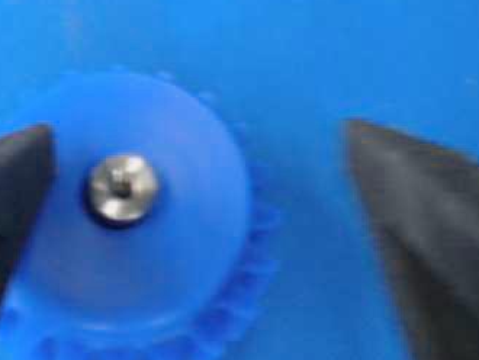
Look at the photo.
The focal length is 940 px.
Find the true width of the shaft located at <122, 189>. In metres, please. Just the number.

0.012

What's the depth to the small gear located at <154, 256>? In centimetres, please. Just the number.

15.8

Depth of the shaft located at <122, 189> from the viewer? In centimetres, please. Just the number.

15.9

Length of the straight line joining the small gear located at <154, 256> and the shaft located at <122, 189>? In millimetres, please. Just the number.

12

